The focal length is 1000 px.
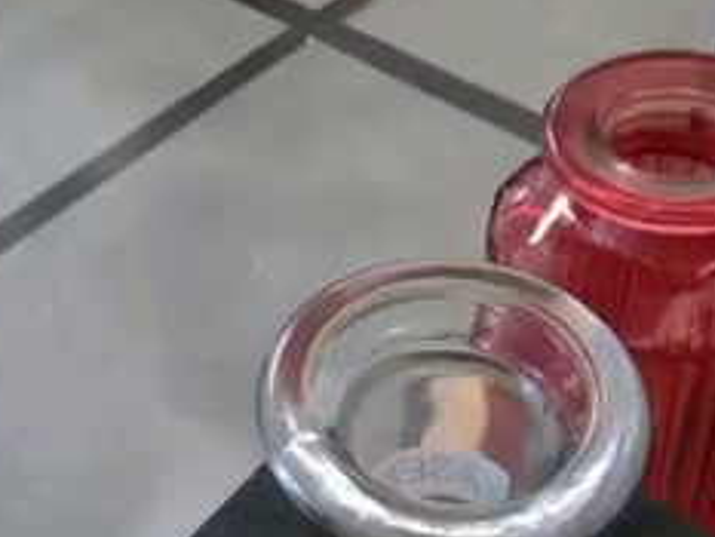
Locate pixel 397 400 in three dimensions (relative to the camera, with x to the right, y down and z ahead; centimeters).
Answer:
(0.4, 1.4, 10.2)

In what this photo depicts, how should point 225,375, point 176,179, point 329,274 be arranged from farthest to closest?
1. point 176,179
2. point 329,274
3. point 225,375

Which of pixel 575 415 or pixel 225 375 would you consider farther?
pixel 225 375

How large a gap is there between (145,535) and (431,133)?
88.3cm

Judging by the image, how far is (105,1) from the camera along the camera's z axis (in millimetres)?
2281

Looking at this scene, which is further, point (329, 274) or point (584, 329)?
point (329, 274)

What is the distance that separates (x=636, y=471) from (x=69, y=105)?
204.2 cm

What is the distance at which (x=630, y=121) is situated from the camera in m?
0.139

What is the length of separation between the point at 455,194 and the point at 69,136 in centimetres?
78.0

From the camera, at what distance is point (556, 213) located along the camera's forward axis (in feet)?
0.452

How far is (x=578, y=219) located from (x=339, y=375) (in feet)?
0.166

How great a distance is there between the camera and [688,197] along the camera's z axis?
0.127 metres

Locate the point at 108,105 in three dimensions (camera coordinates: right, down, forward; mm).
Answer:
(-493, -321, 1994)

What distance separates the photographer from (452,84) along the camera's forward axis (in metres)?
1.896

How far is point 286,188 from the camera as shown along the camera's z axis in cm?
175.5

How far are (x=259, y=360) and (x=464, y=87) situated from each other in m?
0.707

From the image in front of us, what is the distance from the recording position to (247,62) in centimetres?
203.5

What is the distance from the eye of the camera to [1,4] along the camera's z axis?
2.333 m

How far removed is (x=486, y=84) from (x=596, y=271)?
179.9 centimetres

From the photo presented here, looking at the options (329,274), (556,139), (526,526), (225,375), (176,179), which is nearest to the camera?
(526,526)

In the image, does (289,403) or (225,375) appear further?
(225,375)

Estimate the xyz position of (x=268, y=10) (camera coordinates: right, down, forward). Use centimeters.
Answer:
(-19.0, -55.1, 216.6)

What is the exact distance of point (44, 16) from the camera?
89.07 inches
